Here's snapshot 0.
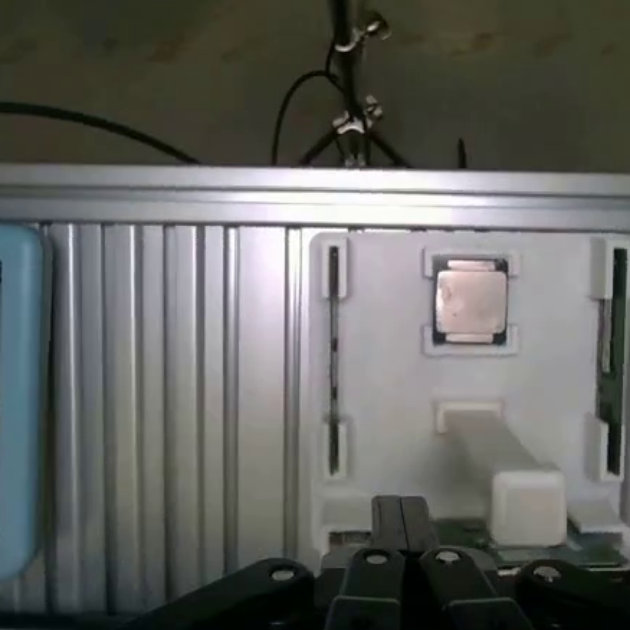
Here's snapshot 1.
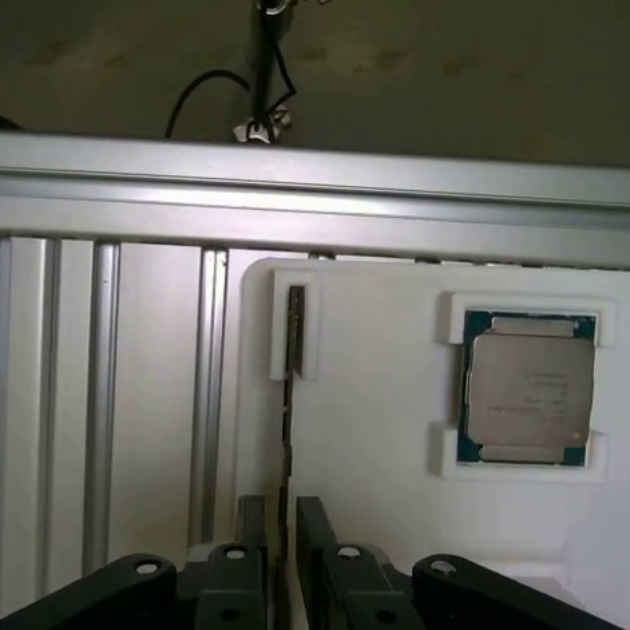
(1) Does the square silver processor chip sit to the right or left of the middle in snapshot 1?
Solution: right
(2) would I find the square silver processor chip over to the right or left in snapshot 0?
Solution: right
